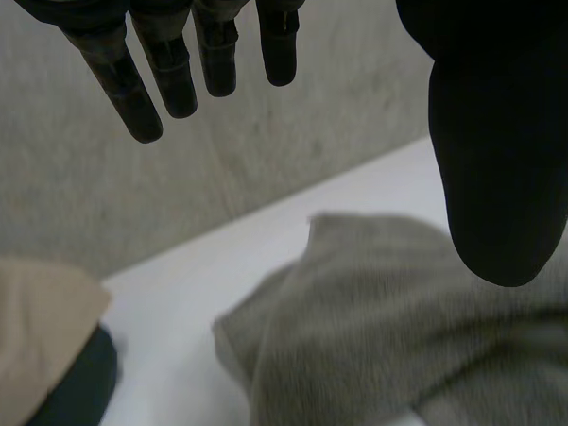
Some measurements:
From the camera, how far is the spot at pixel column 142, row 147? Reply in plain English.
The estimated depth of the spot at pixel column 142, row 147 from the camera is 63 centimetres.
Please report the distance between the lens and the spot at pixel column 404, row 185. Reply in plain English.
The spot at pixel column 404, row 185 sits 61 centimetres from the camera.
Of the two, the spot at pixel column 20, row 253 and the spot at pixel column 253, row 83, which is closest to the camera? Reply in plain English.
Depth-wise, of the spot at pixel column 20, row 253 and the spot at pixel column 253, row 83, the nearer is the spot at pixel column 20, row 253.
